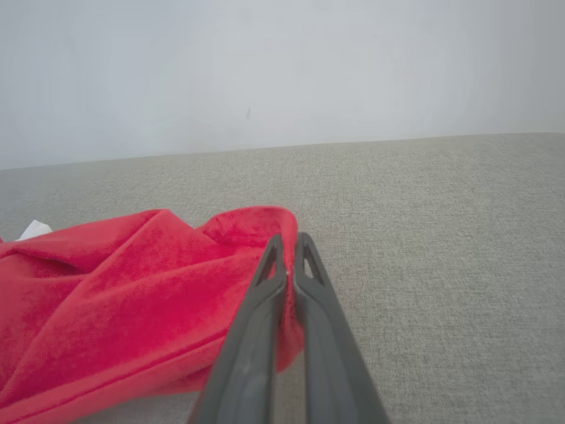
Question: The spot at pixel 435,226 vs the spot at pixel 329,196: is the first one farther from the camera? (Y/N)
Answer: N

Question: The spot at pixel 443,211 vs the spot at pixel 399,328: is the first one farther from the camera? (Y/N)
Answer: Y

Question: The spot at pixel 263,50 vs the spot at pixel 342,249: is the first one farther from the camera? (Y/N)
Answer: Y

